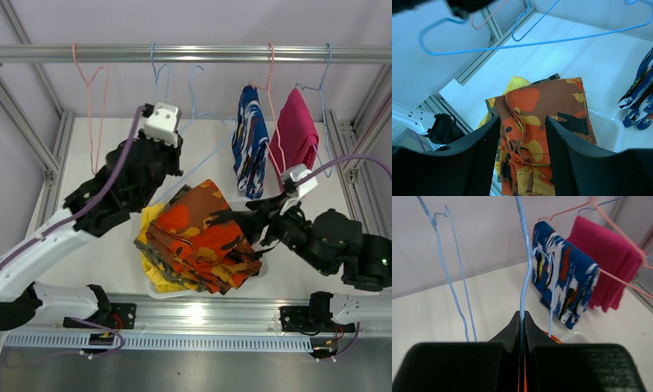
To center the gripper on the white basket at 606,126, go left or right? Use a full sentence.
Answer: To center on the white basket at 606,126, the arm must translate right.
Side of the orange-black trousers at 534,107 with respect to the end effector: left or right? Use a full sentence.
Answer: Relative to my fingers, the orange-black trousers at 534,107 are on my right.
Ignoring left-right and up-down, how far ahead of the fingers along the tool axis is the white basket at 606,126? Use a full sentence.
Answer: Along where the gripper points, the separation between its tips and the white basket at 606,126 is 12.5 centimeters.
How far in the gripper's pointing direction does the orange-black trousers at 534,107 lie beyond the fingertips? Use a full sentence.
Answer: The axial distance from the jaws to the orange-black trousers at 534,107 is 15.3 centimeters.
